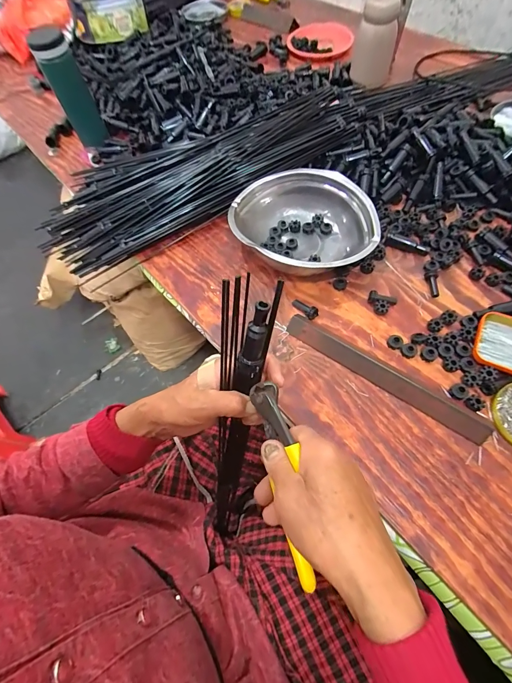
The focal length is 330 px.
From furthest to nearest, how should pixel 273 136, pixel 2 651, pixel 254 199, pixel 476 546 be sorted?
pixel 273 136
pixel 254 199
pixel 476 546
pixel 2 651

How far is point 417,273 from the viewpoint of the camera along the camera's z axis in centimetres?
48.9

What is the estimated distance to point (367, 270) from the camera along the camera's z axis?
49.3 cm

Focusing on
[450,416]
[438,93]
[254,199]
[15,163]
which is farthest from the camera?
[15,163]

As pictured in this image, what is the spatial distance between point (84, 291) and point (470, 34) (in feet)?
6.801

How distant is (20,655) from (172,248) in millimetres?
499

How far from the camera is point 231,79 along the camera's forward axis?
2.312 feet

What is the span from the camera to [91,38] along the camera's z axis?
2.851ft

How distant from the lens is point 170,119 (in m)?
0.700

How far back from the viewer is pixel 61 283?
4.291 ft

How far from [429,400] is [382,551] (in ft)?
0.835

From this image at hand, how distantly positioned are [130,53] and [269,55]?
344 mm

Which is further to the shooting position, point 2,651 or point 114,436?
point 114,436

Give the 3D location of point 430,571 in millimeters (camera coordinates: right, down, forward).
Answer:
(183, 242, 343)

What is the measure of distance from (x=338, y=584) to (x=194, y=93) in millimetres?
856

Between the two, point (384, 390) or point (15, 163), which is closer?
point (384, 390)

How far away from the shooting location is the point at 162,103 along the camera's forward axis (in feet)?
2.339

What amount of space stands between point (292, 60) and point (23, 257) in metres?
1.551

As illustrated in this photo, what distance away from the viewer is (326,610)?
406 mm

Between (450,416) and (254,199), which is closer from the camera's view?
(450,416)

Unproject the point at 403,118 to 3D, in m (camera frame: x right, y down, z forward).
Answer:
(0.265, -0.400, 0.584)

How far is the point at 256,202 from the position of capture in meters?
0.535

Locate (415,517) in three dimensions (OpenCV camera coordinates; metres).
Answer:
(0.169, 0.186, 0.345)
